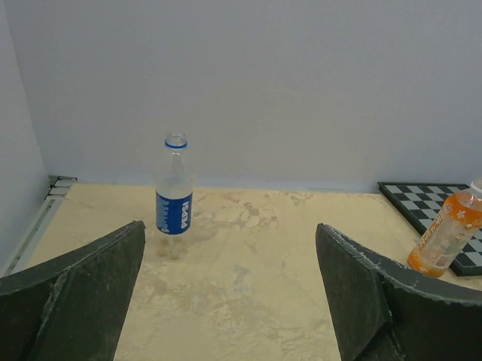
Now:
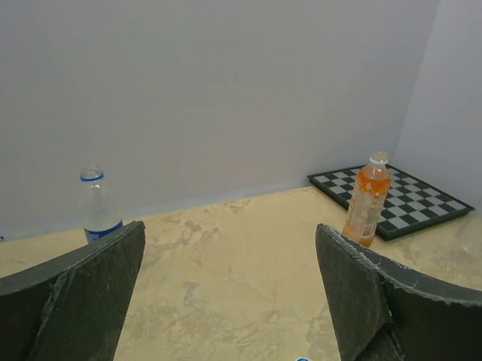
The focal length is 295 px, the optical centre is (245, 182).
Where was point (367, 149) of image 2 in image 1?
[452, 167]
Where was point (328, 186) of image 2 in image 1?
[400, 198]
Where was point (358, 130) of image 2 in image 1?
[449, 145]
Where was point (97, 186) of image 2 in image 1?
[178, 154]
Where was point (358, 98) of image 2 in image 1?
[460, 109]
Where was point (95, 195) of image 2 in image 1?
[174, 162]
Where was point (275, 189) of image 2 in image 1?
[340, 189]
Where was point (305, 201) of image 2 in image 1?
[371, 209]
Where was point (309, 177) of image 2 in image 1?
[379, 184]
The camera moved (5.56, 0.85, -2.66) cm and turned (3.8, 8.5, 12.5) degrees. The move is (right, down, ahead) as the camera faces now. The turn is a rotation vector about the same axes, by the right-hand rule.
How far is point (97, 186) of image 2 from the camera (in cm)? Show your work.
Same point in image 1: (178, 154)
Lens distortion: small
Corrected for the turn = (178, 154) rotated by (-3.8, -8.5, -12.5) degrees = (128, 193)
Shift in x = 128 - 97 = 31 px
Pixels from centre = 128 - 245 = -117 px
Depth = (focal length * move right - pixels from centre * move ahead) / shift = (295 * 5.56 - (-117) * (-2.66)) / 31 = (1640.2 - 311.22) / 31 = 1328.98 / 31 = 42.9 cm
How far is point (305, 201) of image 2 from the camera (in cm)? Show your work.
Same point in image 1: (371, 209)
Lens distortion: small
Corrected for the turn = (371, 209) rotated by (-3.8, -8.5, -12.5) degrees = (328, 205)
Shift in x = 328 - 305 = 23 px
Pixels from centre = 328 - 245 = 83 px
Depth = (focal length * move right - pixels from centre * move ahead) / shift = (295 * 5.56 - 83 * (-2.66)) / 23 = (1640.2 - (-220.78)) / 23 = 1860.98 / 23 = 80.9 cm
